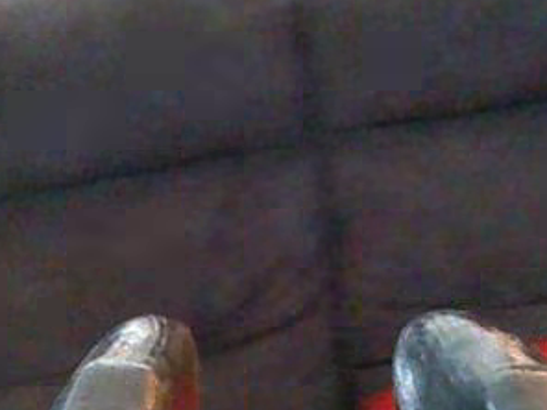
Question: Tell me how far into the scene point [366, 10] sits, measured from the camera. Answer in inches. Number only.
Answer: 25.9

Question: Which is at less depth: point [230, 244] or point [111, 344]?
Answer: point [111, 344]

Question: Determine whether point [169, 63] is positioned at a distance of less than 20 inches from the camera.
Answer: Nope

